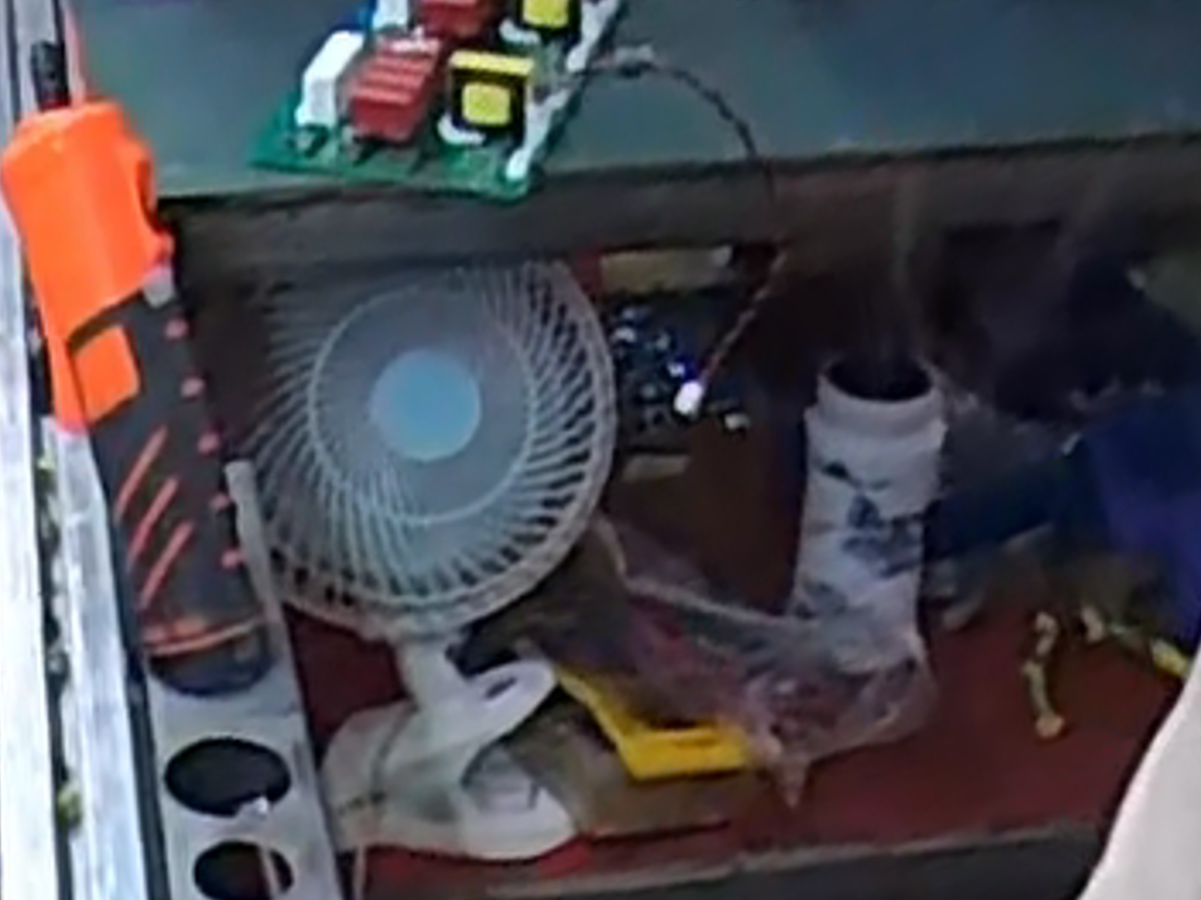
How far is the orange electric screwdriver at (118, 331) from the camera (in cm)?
75.4
